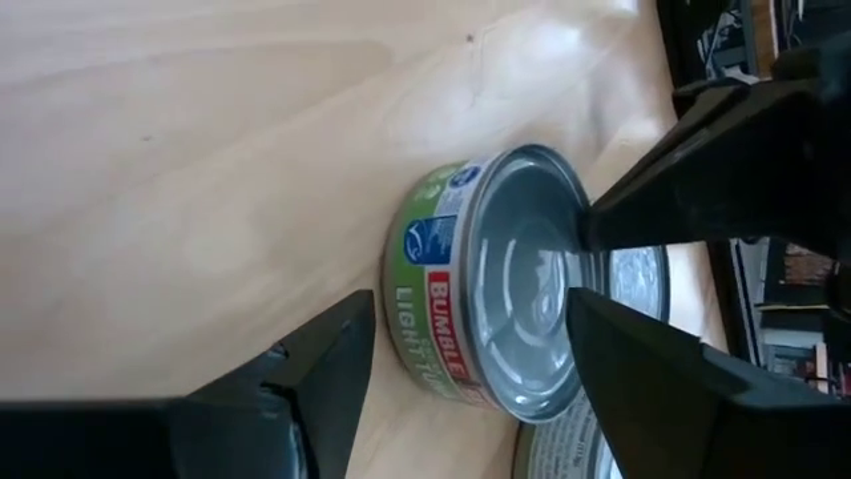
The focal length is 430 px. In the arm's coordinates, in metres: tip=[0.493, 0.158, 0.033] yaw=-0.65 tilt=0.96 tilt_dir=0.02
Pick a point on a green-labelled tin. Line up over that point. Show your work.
Green-labelled tin: at (458, 300)
Spot straight below the gripper: (457, 310)
Error right in the image ~ -0.001 m
Error up in the image ~ 0.003 m
Image right, in the arm's axes = (cos(yaw), sin(yaw)) = (cos(-0.65), sin(-0.65)) = (0.796, -0.605)
Image up, in the arm's axes = (-sin(yaw), cos(yaw)) = (0.605, 0.796)
Move = error right * image right + error up * image up = -0.001 * (0.796, -0.605) + 0.003 * (0.605, 0.796) = (0.001, 0.003) m
New position = tip + move = (0.493, 0.158) + (0.001, 0.003) = (0.494, 0.161) m
Distance to move = sqrt(0.001**2 + 0.003**2) = 0.003 m
Lined up already (within 0.02 m)? 0.003 < 0.02, so yes
